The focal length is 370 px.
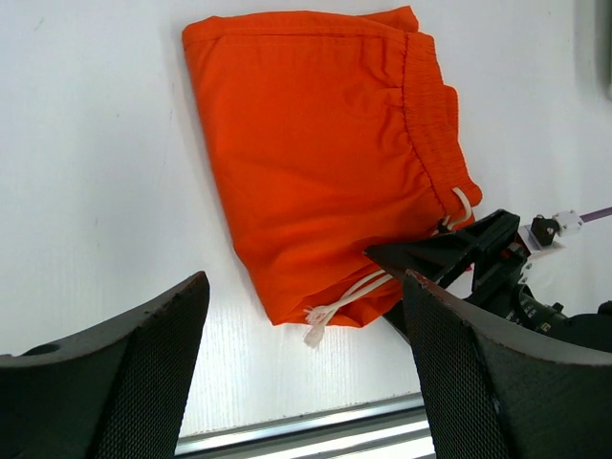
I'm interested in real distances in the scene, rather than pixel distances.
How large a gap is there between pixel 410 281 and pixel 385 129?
11.36 inches

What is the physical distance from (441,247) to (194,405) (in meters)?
0.27

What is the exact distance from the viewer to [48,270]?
306 mm

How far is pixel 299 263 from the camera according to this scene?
13.71 inches

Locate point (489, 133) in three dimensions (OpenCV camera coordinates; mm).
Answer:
(232, -124, 458)

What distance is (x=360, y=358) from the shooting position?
391 mm

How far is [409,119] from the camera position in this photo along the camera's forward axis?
392 millimetres

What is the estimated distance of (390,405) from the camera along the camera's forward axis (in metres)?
0.40

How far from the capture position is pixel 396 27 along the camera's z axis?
39.7 cm

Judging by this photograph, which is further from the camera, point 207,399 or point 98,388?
point 207,399

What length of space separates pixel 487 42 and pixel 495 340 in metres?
0.51

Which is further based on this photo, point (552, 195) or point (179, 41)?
point (552, 195)

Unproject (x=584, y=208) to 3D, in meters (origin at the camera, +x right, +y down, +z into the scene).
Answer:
(0.389, -0.031, 0.500)

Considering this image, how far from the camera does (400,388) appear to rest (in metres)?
0.40

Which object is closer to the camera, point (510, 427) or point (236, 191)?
point (510, 427)

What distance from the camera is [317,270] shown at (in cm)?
35.4

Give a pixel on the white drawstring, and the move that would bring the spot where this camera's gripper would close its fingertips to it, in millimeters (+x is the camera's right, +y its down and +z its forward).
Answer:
(346, 295), offset (43, 46, 219)

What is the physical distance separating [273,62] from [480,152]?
277 millimetres
